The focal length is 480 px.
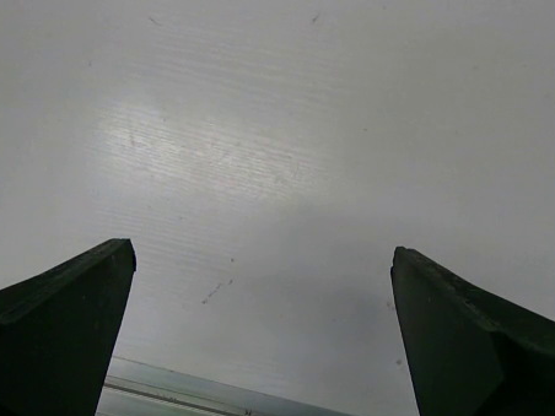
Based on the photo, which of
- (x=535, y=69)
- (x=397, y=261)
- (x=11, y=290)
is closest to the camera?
(x=11, y=290)

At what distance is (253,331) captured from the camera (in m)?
0.346

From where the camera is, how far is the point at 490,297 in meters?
0.098

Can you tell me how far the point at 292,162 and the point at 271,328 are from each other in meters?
0.119

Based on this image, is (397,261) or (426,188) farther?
(426,188)

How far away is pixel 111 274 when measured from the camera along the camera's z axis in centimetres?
13.3

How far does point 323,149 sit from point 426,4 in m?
0.128

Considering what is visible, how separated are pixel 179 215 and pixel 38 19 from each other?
0.179m

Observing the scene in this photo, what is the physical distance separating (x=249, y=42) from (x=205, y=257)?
0.517ft

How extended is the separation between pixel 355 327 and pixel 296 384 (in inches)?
2.32

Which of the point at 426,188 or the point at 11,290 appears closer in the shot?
the point at 11,290

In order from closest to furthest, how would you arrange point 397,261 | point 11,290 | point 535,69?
point 11,290 → point 397,261 → point 535,69

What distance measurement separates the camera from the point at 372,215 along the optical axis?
1.123 ft

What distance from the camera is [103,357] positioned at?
128 mm

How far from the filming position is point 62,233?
0.350 metres

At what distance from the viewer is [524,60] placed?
1.110ft

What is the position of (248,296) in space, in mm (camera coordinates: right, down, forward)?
(-21, 63, 346)

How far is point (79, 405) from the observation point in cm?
11.4

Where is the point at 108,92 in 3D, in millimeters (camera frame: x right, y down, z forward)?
(-123, -84, 349)

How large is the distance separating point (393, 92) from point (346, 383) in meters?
0.210

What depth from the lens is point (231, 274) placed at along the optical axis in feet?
1.136

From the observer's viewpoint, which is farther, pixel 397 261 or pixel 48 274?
pixel 397 261

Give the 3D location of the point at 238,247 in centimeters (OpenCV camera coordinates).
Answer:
(-2.8, 2.8, 34.6)
